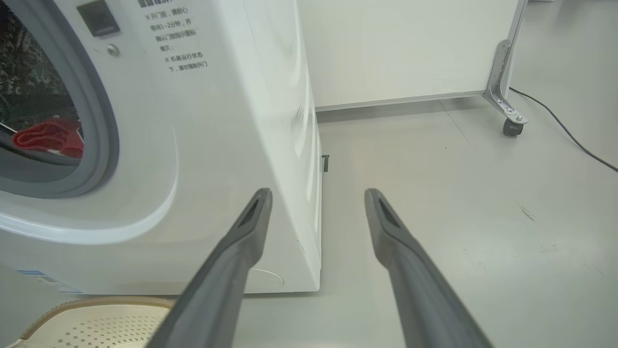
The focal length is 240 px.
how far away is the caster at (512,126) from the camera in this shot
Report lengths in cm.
66.2

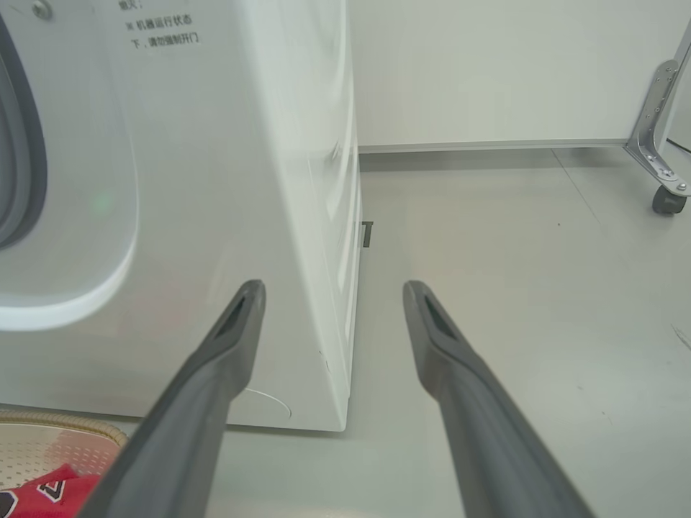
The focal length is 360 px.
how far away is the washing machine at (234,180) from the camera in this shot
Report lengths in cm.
17.2

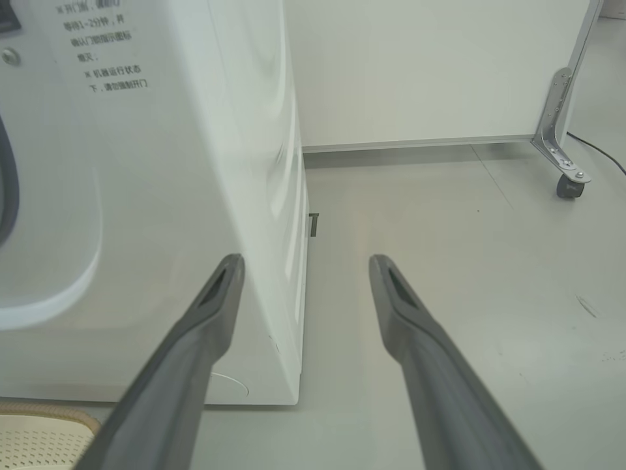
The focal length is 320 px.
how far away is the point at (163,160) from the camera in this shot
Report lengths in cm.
16.5

